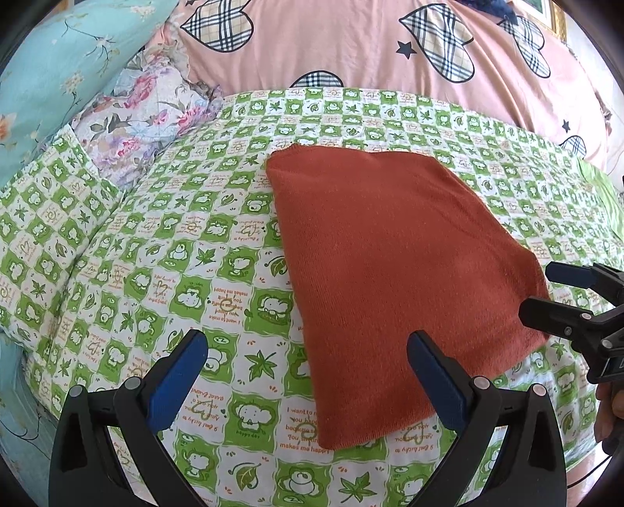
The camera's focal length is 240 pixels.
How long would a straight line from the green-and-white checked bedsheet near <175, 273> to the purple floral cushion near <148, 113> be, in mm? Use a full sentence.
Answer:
A straight line from the green-and-white checked bedsheet near <175, 273> to the purple floral cushion near <148, 113> would be 403 mm long.
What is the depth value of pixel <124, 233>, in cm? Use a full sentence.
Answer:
From the viewpoint of this photo, pixel <124, 233> is 28 cm away.
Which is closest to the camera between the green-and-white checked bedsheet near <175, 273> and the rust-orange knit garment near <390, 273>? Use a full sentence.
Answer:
The green-and-white checked bedsheet near <175, 273> and the rust-orange knit garment near <390, 273> differ in depth, and the closer of them is the rust-orange knit garment.
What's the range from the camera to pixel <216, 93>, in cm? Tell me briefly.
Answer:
The camera sees pixel <216, 93> at a depth of 46 cm.
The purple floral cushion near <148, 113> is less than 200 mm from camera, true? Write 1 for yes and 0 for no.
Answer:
0
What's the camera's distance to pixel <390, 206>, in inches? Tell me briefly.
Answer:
The distance between the lens and pixel <390, 206> is 9 in.
